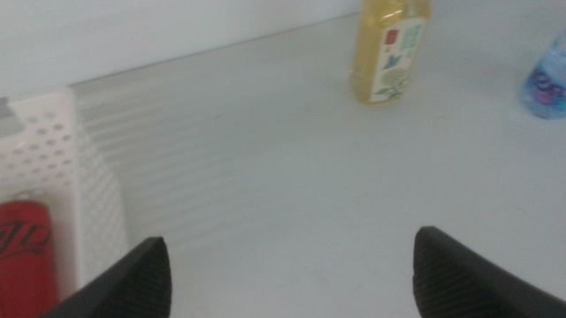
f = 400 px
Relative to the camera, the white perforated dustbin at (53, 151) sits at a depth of 38.4 centimeters.
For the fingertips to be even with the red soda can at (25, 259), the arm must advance 18.7 centimeters.
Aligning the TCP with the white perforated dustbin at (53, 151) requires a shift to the left.
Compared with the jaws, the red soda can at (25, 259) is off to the left.
